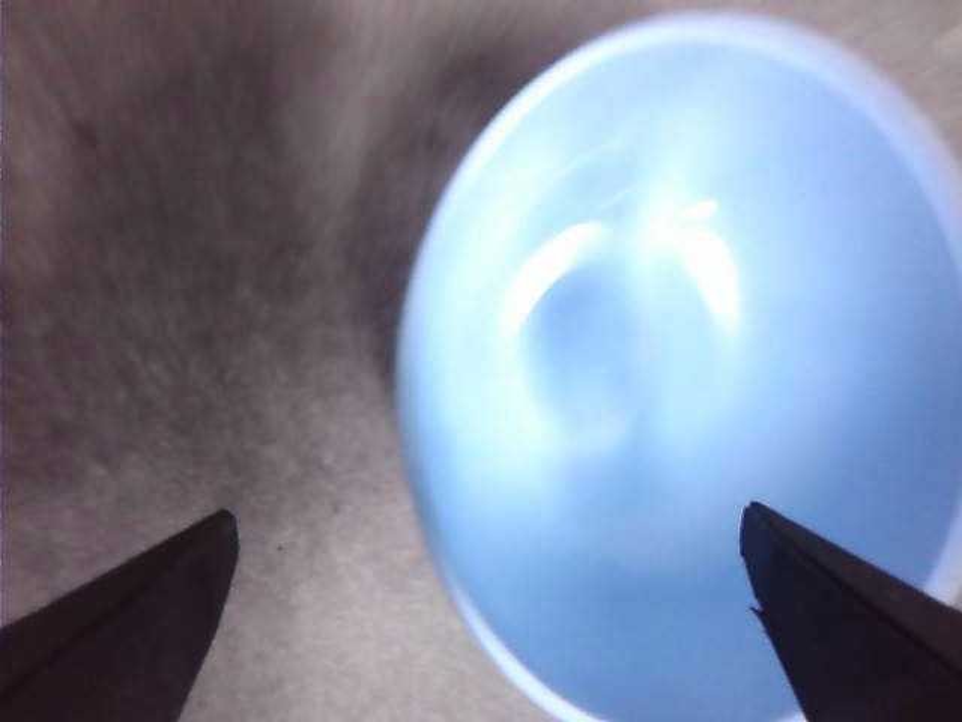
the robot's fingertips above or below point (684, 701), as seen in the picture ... Above
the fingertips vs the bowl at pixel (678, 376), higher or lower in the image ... Lower
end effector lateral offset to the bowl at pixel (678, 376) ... Right: 5 centimetres
